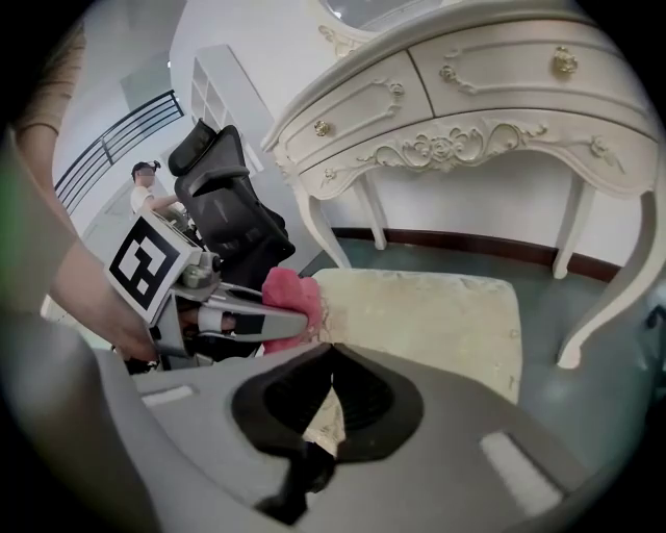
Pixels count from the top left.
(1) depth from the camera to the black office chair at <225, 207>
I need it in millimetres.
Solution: Around 678 mm.
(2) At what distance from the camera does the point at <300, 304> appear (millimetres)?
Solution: The depth is 169 mm.
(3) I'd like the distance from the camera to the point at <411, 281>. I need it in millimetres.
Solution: Somewhere near 202 mm.
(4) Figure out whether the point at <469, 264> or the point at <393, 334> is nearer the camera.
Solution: The point at <393, 334>, by the look of it.
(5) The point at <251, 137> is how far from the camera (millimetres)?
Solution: 792 mm.
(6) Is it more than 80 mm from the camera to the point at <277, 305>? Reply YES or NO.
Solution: YES
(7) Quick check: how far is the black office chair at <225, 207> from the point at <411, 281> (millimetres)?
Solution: 870 mm
